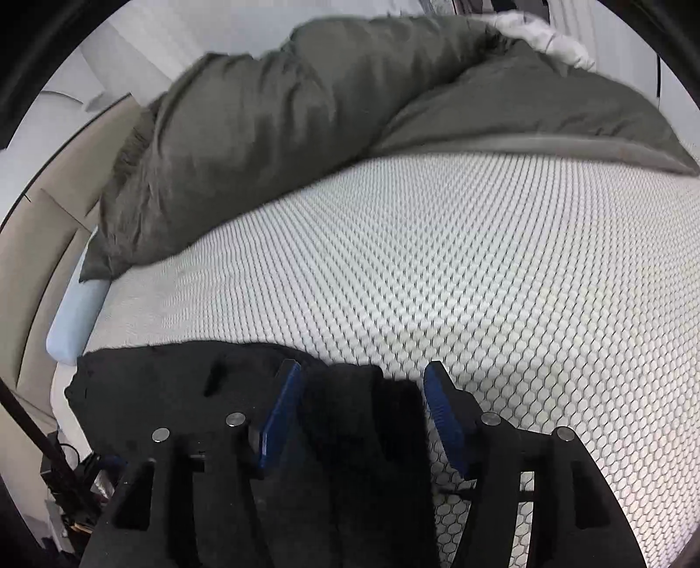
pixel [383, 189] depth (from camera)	0.309 meters
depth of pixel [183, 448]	0.057 meters
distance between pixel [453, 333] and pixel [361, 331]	0.073 meters
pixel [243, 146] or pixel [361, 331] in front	pixel [361, 331]
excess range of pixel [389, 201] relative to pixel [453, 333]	0.103 meters
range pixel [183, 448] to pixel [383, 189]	0.319 meters
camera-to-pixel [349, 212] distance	0.304 meters
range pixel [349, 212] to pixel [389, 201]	0.048 meters
